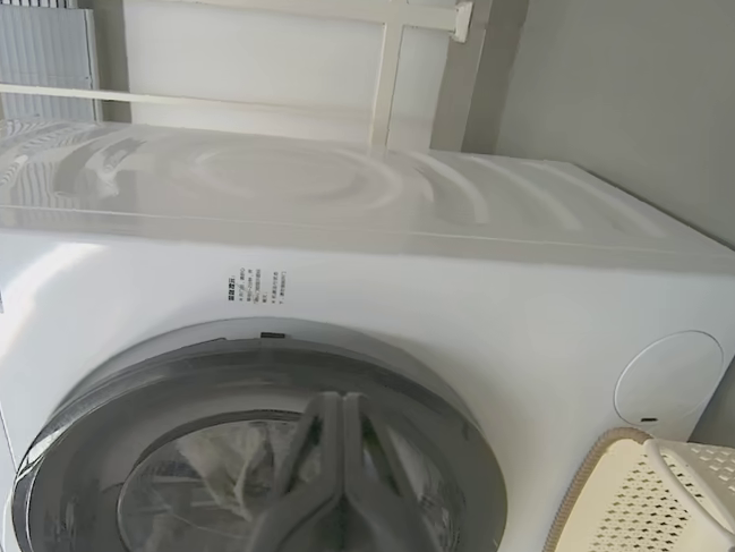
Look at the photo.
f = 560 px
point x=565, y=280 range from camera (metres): 0.46
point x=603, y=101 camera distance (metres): 0.80
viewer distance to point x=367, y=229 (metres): 0.47
